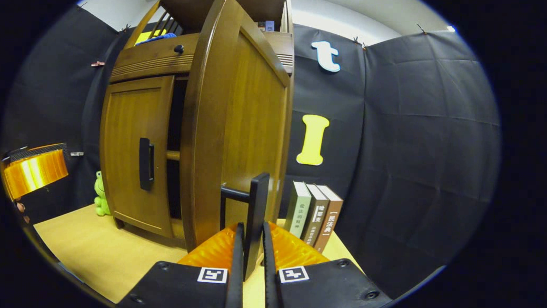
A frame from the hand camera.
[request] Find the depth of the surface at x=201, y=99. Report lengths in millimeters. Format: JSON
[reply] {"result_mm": 97}
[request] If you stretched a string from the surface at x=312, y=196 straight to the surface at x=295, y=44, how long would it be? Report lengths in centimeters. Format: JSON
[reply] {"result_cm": 94.6}
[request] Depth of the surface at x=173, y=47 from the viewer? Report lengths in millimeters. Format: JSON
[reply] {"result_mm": 310}
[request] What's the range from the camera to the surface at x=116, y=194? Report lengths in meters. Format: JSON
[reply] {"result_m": 0.351}
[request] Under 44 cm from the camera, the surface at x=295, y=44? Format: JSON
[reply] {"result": false}
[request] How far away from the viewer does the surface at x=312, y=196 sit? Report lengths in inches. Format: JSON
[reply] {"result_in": 19.1}
